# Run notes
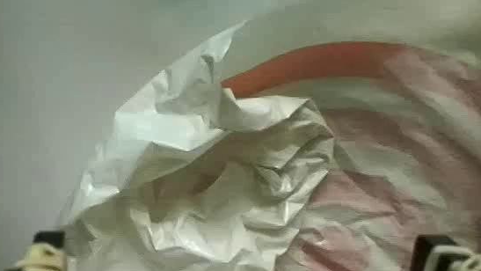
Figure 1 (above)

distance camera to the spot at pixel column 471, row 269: 15.0 centimeters
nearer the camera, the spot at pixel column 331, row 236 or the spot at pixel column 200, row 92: the spot at pixel column 200, row 92
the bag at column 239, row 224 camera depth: 43.1 centimeters
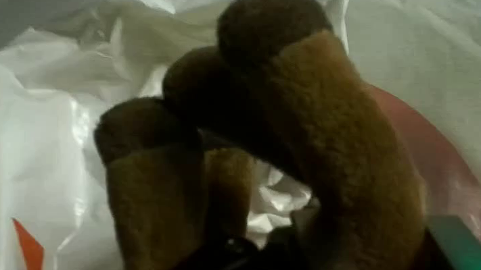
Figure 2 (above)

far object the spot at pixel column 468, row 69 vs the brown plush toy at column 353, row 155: the spot at pixel column 468, row 69
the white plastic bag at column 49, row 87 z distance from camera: 29.9 centimeters
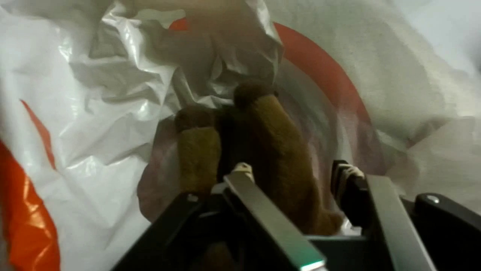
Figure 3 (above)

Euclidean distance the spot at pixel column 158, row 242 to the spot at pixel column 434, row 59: 23.0 centimeters
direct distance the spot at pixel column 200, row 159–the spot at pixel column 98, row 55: 10.8 centimeters
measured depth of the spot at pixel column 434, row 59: 20.9 centimeters
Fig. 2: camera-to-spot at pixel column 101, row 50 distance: 29.7 centimeters
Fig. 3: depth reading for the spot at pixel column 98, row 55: 19.3 centimeters
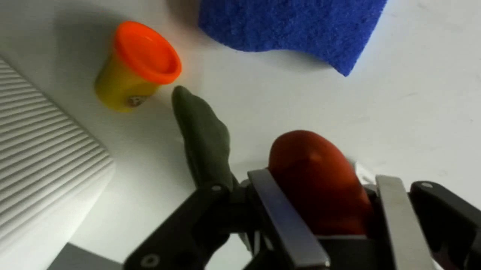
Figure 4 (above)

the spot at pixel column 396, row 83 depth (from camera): 19.4 centimeters
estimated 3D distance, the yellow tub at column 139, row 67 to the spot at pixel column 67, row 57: 11.0 centimeters
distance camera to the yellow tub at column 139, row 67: 18.1 centimeters
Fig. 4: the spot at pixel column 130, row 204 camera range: 29.6 centimeters
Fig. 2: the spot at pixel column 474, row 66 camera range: 26.4 centimeters
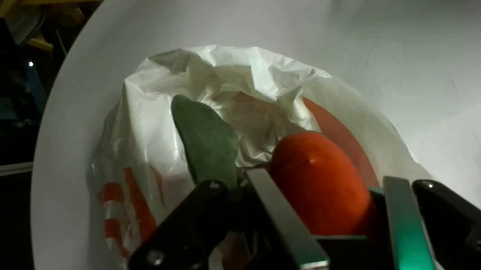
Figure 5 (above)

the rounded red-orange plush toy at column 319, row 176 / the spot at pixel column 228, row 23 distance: 28.2 centimeters
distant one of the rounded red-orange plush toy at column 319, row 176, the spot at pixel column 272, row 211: the rounded red-orange plush toy at column 319, row 176
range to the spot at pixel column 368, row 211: 10.1 centimeters
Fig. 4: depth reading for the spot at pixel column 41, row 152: 22.6 centimeters
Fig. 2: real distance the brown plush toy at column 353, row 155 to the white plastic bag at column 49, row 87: 24.0 centimeters
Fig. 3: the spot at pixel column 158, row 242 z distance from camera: 8.5 centimeters
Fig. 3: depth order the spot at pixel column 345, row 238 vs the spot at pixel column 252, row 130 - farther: the spot at pixel column 252, row 130
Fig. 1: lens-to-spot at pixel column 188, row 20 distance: 41.4 centimeters
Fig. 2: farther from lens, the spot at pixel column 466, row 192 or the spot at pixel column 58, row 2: the spot at pixel column 58, row 2
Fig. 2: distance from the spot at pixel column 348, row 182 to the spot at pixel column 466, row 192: 17.7 centimeters
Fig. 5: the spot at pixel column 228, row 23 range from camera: 34.7 centimeters
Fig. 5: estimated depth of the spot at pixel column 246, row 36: 33.8 centimeters
